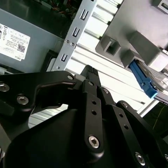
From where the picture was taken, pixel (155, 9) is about 30 cm away.
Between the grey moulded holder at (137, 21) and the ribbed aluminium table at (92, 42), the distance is 11 cm.
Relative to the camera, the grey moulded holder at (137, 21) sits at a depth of 31 cm.
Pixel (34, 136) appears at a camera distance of 6 cm.
